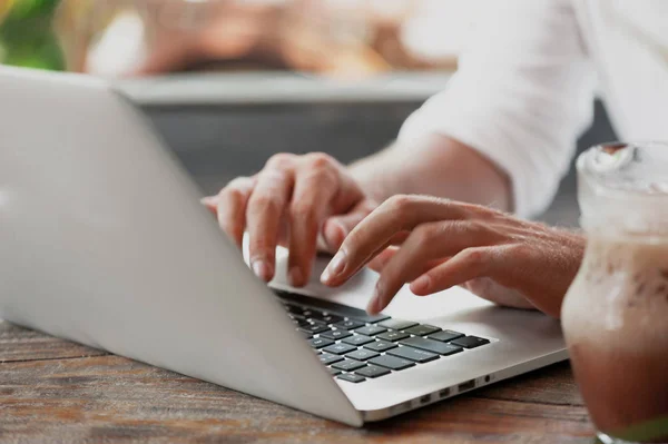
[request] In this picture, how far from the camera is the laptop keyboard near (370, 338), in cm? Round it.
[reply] 94
